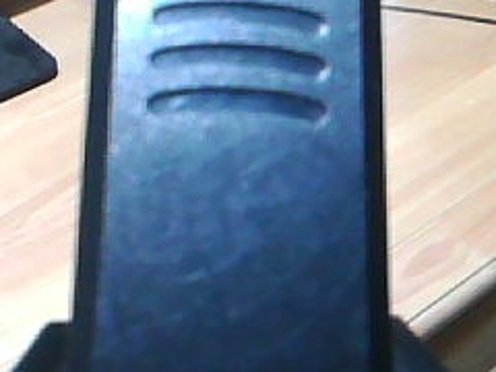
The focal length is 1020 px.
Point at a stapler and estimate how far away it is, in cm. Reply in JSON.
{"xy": [230, 242], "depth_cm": 10.2}
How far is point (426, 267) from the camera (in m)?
0.53
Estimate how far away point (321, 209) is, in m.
0.10
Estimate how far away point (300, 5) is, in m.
0.12
